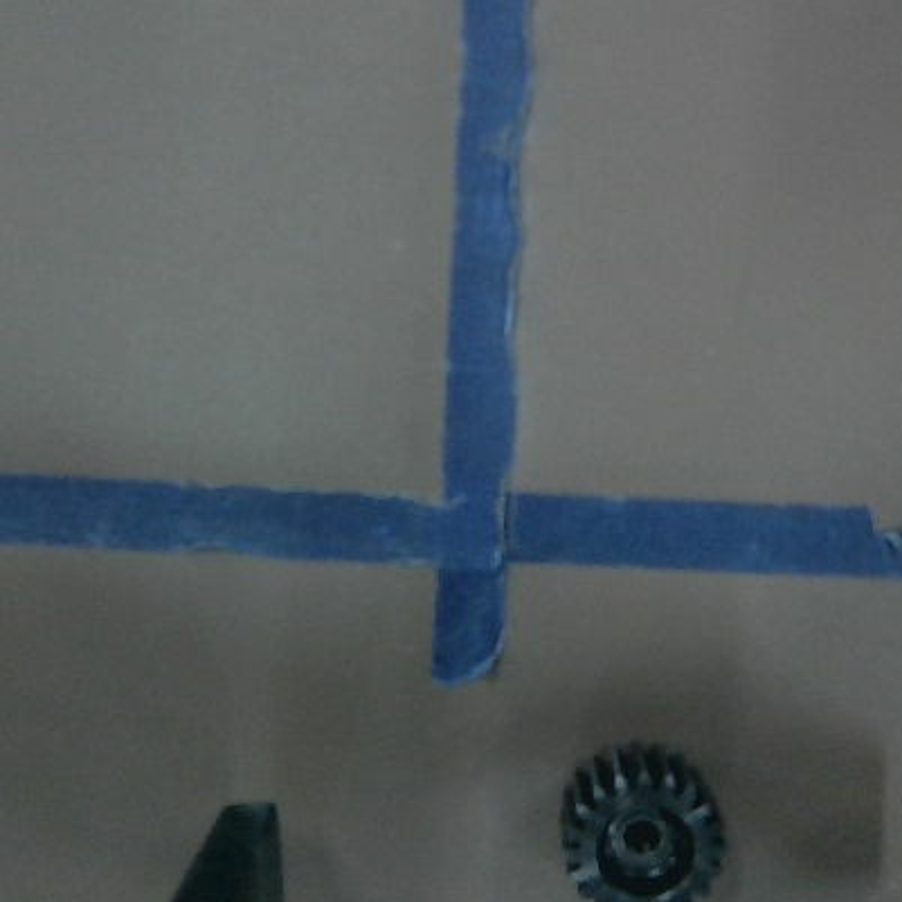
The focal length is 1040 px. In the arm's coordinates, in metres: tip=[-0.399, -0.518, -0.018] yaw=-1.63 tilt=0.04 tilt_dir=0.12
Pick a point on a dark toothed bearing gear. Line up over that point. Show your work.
Dark toothed bearing gear: pixel (644, 835)
Where the gripper would land: (590, 821)
Error right in the image ≈ 0.007 m
Error up in the image ≈ 0.003 m
Image right, in the arm's axes = (cos(yaw), sin(yaw)) = (cos(-1.63), sin(-1.63)) = (-0.059, -0.998)
Image up, in the arm's axes = (-sin(yaw), cos(yaw)) = (0.998, -0.059)
Move = error right × image right + error up × image up = 0.007 × (-0.059, -0.998) + 0.003 × (0.998, -0.059) = (0.003, -0.007) m
Target = tip + move = (-0.399, -0.518) + (0.003, -0.007) = (-0.396, -0.525) m
Length of the move = √(0.003² + (-0.007)²) = 0.008 m
Lined up before moving (within 0.02 m)? 0.008 < 0.02, so yes
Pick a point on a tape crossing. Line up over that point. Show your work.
Tape crossing: pixel (477, 522)
Where the gripper would land: (590, 821)
Error right in the image ≈ -0.015 m
Error up in the image ≈ 0.047 m
Image right, in the arm's axes = (cos(yaw), sin(yaw)) = (cos(-1.63), sin(-1.63)) = (-0.059, -0.998)
Image up, in the arm's axes = (-sin(yaw), cos(yaw)) = (0.998, -0.059)
Move = error right × image right + error up × image up = -0.015 × (-0.059, -0.998) + 0.047 × (0.998, -0.059) = (0.048, 0.012) m
Target = tip + move = (-0.399, -0.518) + (0.048, 0.012) = (-0.351, -0.506) m
Length of the move = √(0.048² + 0.012²) = 0.049 m
Lined up before moving (within 0.02 m)? 0.049 ≥ 0.02, so no
